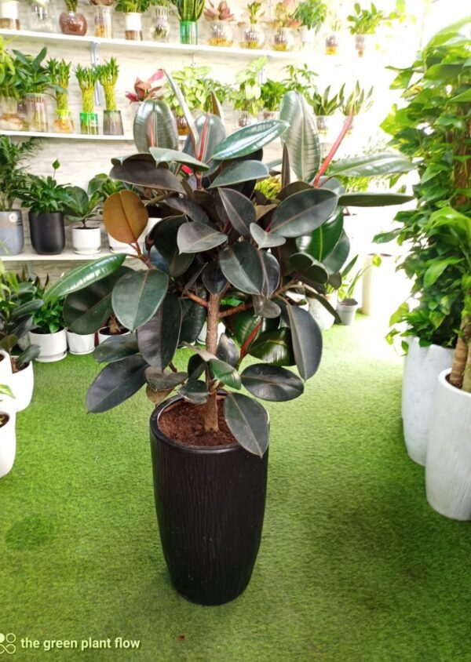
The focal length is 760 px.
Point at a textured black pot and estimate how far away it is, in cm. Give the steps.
Pixel: (207, 514)
Endpoints: (177, 398), (223, 603)
Size in pixels = sqrt((223 - 177)^2 + (603 - 398)^2) = 210 px
Actual size ≈ 55.4 cm
Distance from the camera = focal length * actual size / size in pixels = 760 * 55.4 / 210 = 200.5 cm
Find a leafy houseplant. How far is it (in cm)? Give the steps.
Pixel: (211, 288)
Endpoints: (191, 598), (219, 119)
Size in pixels = sqrt((219 - 191)^2 + (598 - 119)^2) = 480 px
Actual size ≈ 116.2 cm
Distance from the camera = focal length * actual size / size in pixels = 760 * 116.2 / 480 = 184.0 cm
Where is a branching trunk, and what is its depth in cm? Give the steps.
Pixel: (212, 347)
Endpoints: (210, 431), (213, 294)
Size in pixels = sqrt((213 - 210)^2 + (431 - 294)^2) = 137 px
Actual size ≈ 35.6 cm
Distance from the camera = focal length * actual size / size in pixels = 760 * 35.6 / 137 = 197.5 cm
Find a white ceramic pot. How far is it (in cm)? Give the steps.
Pixel: (421, 393)
Endpoints: (411, 459), (427, 347)
Size in pixels = sqrt((427 - 411)^2 + (459 - 347)^2) = 113 px
Actual size ≈ 41.0 cm
Distance from the camera = focal length * actual size / size in pixels = 760 * 41.0 / 113 = 275.8 cm
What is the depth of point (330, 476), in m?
2.721
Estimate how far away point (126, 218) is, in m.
1.765
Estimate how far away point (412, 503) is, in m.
2.568
